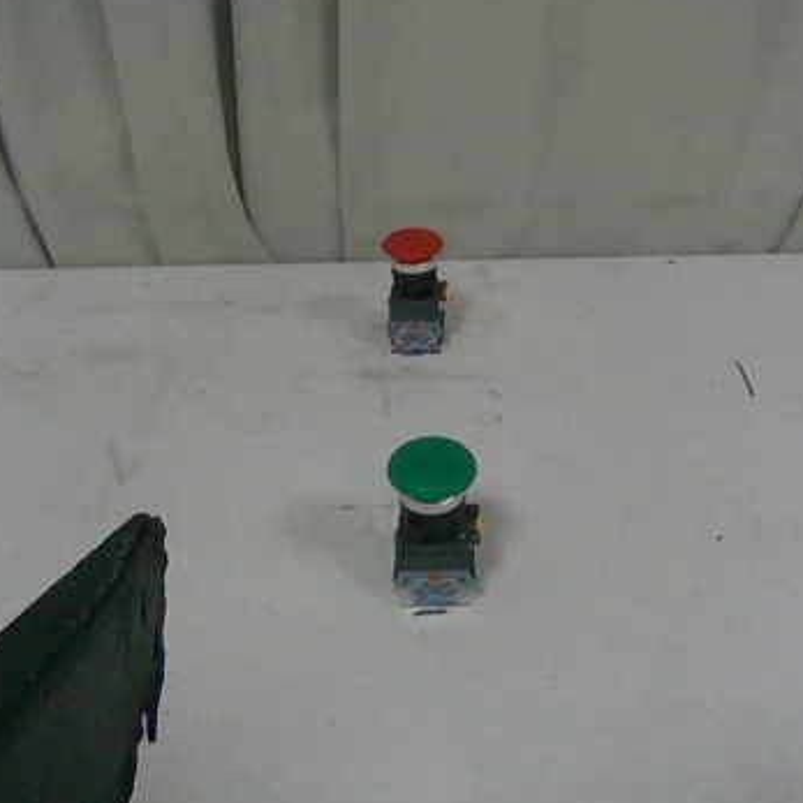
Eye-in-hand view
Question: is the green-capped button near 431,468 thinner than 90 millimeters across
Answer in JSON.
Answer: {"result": true}

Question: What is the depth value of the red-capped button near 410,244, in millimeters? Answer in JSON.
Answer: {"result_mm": 578}

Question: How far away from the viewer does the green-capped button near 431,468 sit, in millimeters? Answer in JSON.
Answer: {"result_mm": 392}

